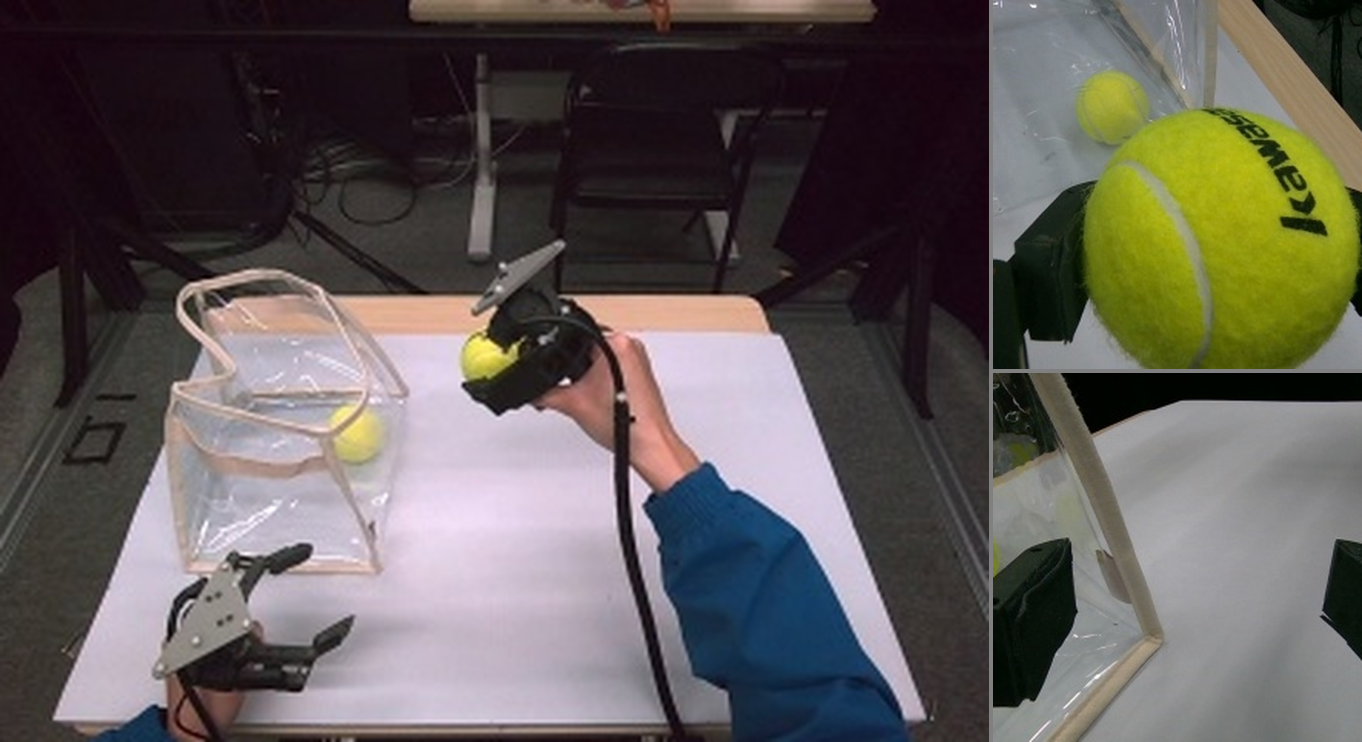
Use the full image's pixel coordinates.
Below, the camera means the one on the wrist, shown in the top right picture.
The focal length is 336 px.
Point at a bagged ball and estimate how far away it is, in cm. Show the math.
Position in the image: (1112, 106)
Edges: (1083, 130), (1137, 83)
Size in pixels = sqrt((1137 - 1083)^2 + (130 - 83)^2) = 72 px
True size: about 6.2 cm
Distance from the camera = focal length * true size / size in pixels = 336 * 6.2 / 72 = 28.9 cm
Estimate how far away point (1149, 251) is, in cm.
6.0
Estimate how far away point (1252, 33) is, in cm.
47.0
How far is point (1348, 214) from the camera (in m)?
0.067
